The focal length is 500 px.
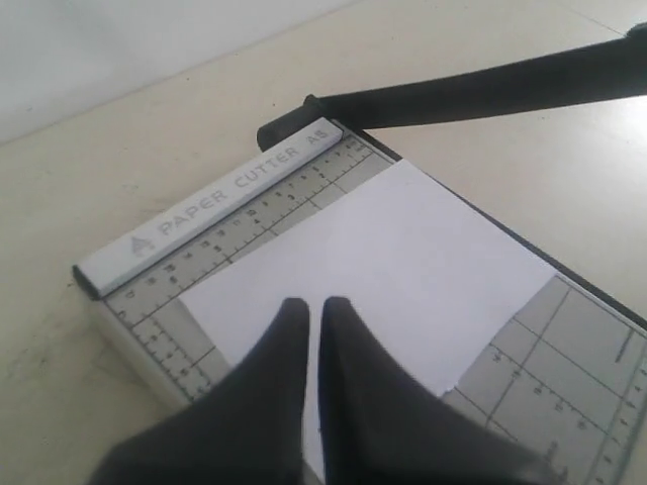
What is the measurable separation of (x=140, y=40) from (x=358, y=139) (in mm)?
172

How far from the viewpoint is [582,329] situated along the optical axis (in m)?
0.247

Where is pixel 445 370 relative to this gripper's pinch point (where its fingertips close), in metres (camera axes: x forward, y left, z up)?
(0.102, -0.053, -0.035)

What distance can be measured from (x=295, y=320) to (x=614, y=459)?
0.181m

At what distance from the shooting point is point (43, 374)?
0.234m

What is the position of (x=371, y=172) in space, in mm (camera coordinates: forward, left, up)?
(302, -30, 29)

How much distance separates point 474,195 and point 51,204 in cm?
26.9

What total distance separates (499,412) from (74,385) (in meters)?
0.191

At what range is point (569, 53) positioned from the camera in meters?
0.216

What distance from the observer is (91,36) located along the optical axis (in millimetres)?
324

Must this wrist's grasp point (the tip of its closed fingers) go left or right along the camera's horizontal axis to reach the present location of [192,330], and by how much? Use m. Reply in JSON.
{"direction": "left", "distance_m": 0.058}

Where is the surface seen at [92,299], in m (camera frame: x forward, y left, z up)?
(0.223, 0.102, -0.035)

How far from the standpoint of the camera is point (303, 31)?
46.2 cm

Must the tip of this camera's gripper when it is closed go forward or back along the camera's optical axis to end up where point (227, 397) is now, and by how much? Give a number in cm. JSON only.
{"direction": "back", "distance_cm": 4.7}

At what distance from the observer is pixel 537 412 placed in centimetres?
21.6

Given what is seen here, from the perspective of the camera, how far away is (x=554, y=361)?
0.233 meters

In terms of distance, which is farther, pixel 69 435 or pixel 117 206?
pixel 117 206

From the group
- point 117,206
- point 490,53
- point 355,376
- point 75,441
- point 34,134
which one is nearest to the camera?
point 355,376

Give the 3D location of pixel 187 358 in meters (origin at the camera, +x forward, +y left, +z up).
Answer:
(0.211, 0.057, -0.058)

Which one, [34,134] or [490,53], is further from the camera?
[490,53]

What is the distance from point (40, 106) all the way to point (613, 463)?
36.9cm

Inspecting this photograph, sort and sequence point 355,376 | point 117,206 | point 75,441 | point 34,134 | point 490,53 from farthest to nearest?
point 490,53 > point 34,134 > point 117,206 > point 75,441 > point 355,376

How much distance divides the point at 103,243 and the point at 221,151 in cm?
10.3

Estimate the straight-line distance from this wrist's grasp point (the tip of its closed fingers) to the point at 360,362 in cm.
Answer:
3.6

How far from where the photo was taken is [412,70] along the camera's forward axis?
0.436 m

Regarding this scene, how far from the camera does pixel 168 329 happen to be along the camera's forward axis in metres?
0.218

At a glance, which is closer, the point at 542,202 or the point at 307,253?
the point at 307,253
